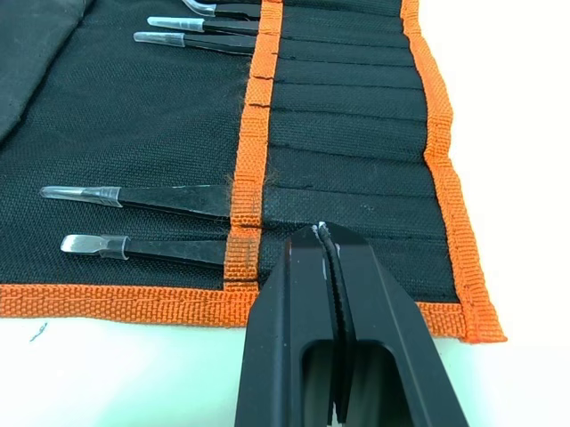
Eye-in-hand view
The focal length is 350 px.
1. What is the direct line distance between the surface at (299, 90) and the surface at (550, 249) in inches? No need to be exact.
4 inches
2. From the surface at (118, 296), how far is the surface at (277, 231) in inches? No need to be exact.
2 inches
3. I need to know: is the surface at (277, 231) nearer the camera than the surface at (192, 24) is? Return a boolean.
true
